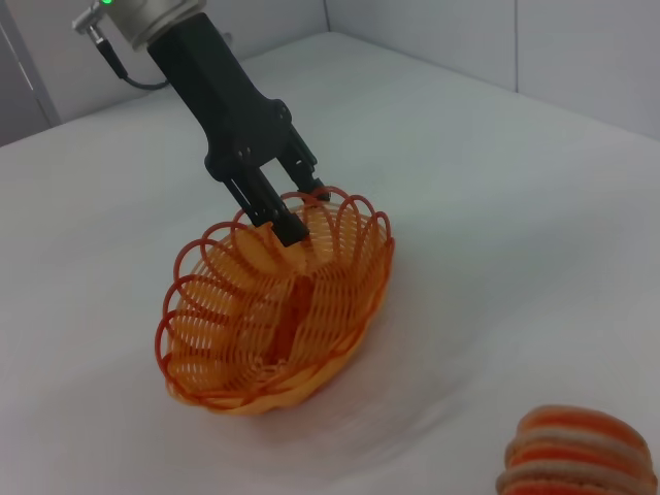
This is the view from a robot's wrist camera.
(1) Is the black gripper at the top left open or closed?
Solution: Slightly open
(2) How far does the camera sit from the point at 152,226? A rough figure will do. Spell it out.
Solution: Fifty-four centimetres
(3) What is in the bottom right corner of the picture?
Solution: It is a rounded object with orange and pale stripes, partly cut off by the edge of the picture.
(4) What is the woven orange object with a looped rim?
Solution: A basket
